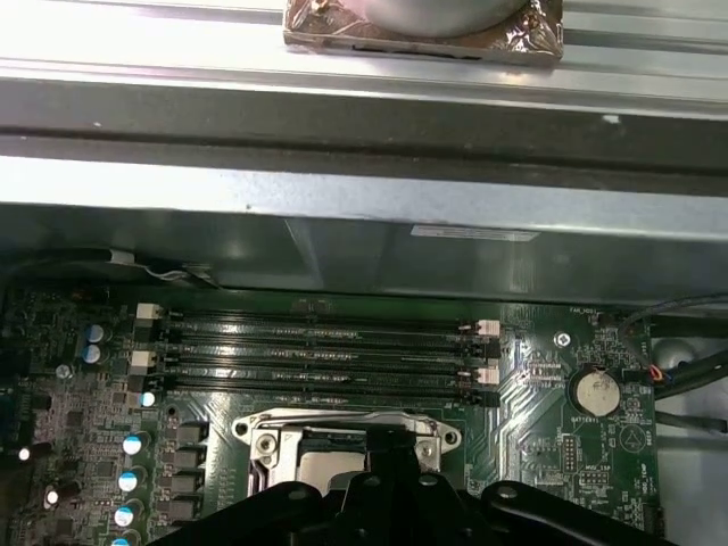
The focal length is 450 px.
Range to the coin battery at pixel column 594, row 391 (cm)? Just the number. 20
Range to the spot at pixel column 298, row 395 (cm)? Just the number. 20
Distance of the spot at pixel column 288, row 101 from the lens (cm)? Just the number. 6
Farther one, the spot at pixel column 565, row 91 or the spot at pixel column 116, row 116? spot at pixel column 565, row 91
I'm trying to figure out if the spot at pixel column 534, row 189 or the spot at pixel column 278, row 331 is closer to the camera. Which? spot at pixel column 534, row 189
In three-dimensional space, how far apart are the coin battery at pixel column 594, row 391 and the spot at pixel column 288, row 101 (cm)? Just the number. 20
